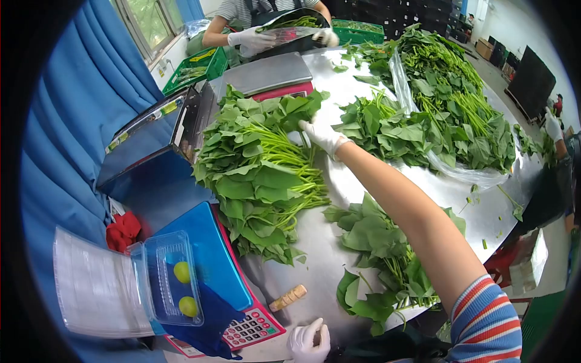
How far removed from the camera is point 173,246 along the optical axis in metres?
0.291

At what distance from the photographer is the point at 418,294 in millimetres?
261

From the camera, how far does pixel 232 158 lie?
319mm

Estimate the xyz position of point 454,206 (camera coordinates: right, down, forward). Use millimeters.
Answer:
(405, 60, 375)

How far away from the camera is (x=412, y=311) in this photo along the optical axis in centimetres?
28.2

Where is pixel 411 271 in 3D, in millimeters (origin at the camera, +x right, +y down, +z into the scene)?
(209, 169, 287)

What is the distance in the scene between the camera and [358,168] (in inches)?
12.24

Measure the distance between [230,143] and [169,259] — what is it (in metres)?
0.268

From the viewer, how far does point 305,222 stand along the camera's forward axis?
0.416 meters

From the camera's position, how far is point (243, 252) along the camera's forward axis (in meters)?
0.367

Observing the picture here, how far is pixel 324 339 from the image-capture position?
0.263m

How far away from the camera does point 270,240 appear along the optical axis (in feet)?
1.131

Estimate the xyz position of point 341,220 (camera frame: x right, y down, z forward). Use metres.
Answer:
(0.079, 0.077, 0.388)

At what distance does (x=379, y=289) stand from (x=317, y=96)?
18.23 inches

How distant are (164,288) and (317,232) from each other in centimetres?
36.4

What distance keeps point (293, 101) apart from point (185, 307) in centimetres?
46.2

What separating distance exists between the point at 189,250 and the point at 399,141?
0.520 meters
